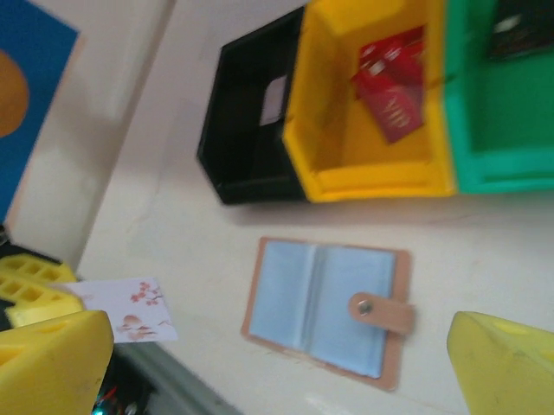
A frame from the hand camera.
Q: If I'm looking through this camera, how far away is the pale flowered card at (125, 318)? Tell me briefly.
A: 8.8 inches or so.
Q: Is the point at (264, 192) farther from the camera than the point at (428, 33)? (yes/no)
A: yes
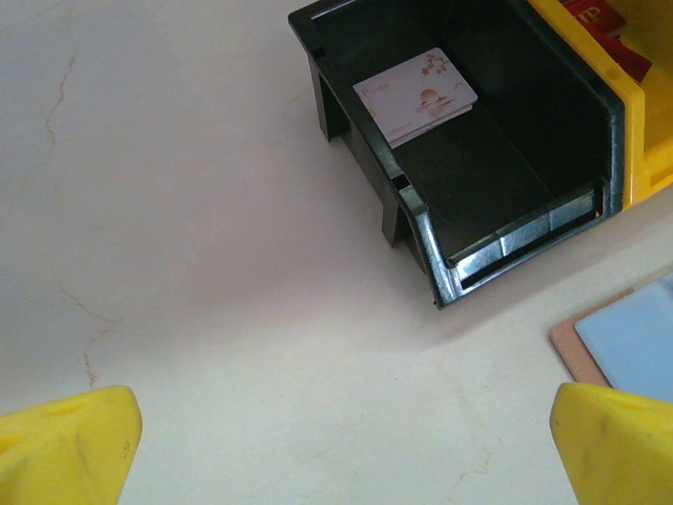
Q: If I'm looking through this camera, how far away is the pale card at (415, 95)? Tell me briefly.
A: 11.3 inches or so.
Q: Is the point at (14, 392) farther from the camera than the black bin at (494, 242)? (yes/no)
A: yes
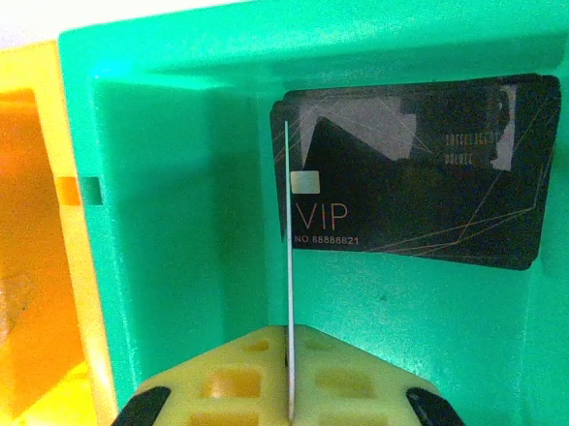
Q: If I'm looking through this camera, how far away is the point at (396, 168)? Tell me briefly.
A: 5.0 inches or so.
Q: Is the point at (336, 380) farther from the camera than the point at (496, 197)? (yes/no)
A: no
